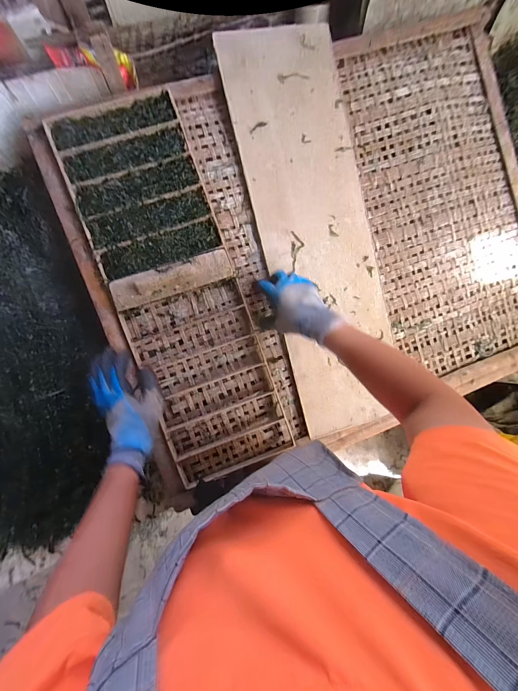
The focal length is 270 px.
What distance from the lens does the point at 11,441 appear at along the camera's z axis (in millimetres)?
471

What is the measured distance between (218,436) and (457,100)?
88.0 cm

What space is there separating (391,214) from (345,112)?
226 mm

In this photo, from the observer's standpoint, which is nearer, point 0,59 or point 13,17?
point 13,17

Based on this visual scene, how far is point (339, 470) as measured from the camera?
0.25 m

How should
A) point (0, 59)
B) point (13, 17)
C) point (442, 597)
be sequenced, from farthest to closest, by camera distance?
point (0, 59) > point (13, 17) > point (442, 597)

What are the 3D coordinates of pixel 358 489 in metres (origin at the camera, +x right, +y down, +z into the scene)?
(0.083, 0.120, 0.227)

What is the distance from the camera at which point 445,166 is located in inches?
23.38

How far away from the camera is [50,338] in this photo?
1.788ft

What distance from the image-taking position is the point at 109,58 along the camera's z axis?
467mm

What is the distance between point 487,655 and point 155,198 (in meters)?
0.64

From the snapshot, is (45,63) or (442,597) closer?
(442,597)

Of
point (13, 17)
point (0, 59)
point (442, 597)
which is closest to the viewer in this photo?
point (442, 597)

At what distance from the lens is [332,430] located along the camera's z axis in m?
0.58

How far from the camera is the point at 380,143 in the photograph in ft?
1.92

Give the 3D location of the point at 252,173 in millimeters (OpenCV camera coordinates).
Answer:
(-12, -336, 533)

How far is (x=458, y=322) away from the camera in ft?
2.10

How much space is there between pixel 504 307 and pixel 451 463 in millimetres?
630

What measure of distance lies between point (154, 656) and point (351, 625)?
0.12 m

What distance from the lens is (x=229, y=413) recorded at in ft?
1.82

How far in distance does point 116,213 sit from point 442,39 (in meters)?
0.78

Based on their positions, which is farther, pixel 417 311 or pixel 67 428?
pixel 417 311

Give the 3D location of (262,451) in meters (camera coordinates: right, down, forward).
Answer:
(0.008, 0.222, 0.571)
